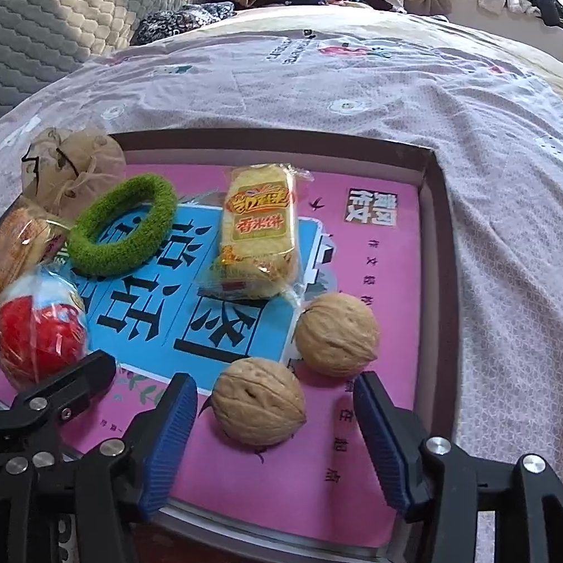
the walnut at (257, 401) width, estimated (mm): 32
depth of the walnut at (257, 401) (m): 0.111
